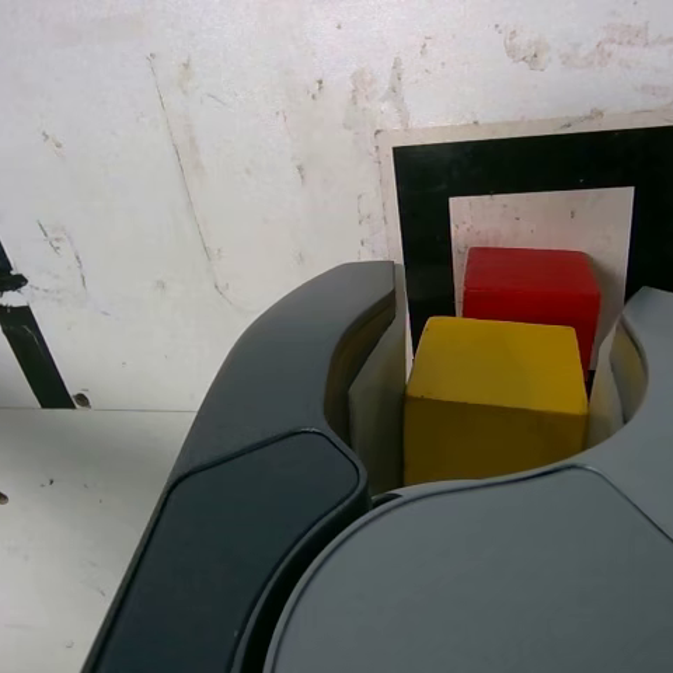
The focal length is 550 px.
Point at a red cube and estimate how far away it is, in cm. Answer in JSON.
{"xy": [513, 283], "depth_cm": 16.3}
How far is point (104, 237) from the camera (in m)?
0.218
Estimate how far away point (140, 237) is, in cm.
21.6
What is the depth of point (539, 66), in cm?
16.6
